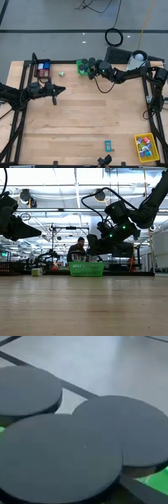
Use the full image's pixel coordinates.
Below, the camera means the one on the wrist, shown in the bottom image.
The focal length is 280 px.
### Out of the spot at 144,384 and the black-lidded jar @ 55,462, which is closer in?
The black-lidded jar @ 55,462.

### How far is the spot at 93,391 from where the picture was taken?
176.4 cm.

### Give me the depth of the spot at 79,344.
223.2 cm.

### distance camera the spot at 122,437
12.2 cm.

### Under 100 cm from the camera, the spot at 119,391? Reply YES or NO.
NO.

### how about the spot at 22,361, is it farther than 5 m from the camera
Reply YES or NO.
NO.

